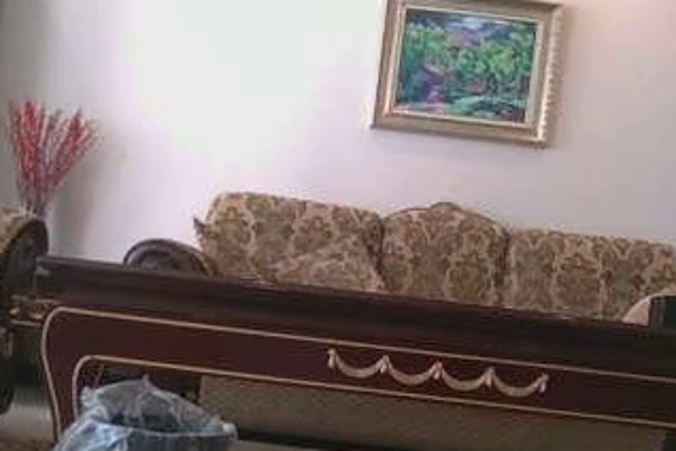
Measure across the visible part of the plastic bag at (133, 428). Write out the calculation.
Real span ≈ 22.3 cm
Edge pixels: (78, 419), (233, 445)
Apparent span = √((233 − 78)² + (445 − 419)²) = 157 px
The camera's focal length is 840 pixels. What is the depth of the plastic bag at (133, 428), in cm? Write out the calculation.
Distance = focal length × real span ÷ apparent span = 840 × 22.3 ÷ 157 = 119.3 cm
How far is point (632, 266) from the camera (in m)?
3.468
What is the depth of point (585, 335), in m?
1.699
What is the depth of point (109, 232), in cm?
388.3
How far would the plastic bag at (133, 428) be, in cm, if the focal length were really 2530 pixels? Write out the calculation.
Distance = focal length × real span ÷ apparent span = 2530 × 22.3 ÷ 157 = 359.4 cm
